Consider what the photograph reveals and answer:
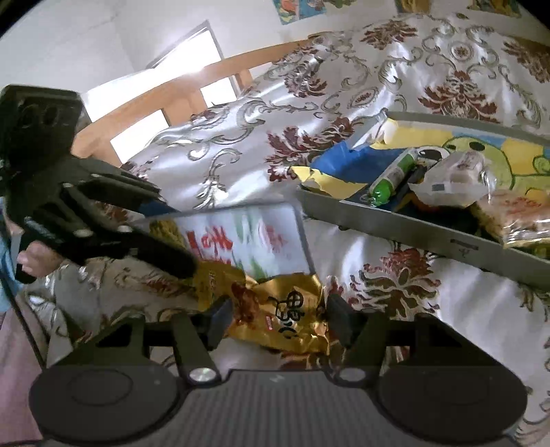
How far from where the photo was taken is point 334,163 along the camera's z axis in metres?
0.281

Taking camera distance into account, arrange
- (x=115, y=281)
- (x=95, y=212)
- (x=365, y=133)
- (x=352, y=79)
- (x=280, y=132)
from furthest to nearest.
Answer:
(x=352, y=79)
(x=280, y=132)
(x=365, y=133)
(x=115, y=281)
(x=95, y=212)

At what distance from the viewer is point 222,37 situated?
3.614ft

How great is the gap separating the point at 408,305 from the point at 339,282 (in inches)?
2.19

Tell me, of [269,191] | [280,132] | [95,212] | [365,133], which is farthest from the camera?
[280,132]

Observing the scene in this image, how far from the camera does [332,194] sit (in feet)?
0.823

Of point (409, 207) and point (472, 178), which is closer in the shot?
point (472, 178)

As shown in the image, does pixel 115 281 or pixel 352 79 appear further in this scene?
pixel 352 79

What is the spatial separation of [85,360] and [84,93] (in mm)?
1752

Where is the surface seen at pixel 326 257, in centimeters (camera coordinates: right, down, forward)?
(3.9, 1.5, 20.8)

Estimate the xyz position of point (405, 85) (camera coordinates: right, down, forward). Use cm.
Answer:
(24.3, -29.5, 38.0)

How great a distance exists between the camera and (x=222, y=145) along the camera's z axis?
0.339 m

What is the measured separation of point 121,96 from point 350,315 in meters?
1.970

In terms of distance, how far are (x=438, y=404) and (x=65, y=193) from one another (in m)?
0.194

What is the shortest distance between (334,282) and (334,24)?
3.699 feet

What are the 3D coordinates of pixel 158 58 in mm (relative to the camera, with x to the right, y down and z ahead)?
(-927, -1395, 1453)

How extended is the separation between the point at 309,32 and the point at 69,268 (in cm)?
121.9

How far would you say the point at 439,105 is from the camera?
0.346 meters

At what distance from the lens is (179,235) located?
148 millimetres

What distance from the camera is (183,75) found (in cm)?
48.0

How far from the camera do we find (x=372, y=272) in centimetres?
19.4

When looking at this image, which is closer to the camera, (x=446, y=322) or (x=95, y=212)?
(x=95, y=212)

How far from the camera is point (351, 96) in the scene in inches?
16.90
